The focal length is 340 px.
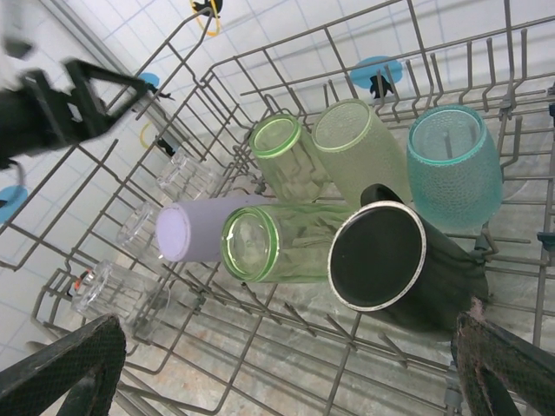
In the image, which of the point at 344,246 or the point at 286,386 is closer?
the point at 344,246

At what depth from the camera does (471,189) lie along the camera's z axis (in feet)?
0.829

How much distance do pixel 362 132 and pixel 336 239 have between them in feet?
0.306

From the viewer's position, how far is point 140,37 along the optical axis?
0.703m

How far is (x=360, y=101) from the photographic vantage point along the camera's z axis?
0.301m

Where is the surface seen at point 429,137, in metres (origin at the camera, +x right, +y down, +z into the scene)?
(0.116, -0.054, 0.257)

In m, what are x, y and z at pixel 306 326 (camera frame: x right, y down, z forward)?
(0.031, 0.130, 0.372)

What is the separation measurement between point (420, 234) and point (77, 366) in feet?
0.630

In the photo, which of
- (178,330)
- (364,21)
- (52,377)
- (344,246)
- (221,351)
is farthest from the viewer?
(364,21)

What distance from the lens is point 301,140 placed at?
0.371m

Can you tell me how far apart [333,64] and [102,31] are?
51.6cm

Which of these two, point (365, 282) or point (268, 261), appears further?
point (268, 261)

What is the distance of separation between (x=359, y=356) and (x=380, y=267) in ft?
0.470

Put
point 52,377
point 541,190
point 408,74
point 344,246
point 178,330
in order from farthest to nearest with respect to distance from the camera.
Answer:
1. point 408,74
2. point 178,330
3. point 541,190
4. point 344,246
5. point 52,377

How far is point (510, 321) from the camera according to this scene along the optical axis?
0.905 feet

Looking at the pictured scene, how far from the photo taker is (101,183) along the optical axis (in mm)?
790

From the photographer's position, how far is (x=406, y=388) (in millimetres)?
287

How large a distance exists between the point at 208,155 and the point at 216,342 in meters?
0.449

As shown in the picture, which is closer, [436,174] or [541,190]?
[436,174]

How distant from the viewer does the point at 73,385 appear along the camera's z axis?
74mm

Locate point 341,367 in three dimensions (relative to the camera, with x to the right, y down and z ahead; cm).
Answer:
(6.2, 15.3, 32.3)

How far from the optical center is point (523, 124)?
0.373 meters

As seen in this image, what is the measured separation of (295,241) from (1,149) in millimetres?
254
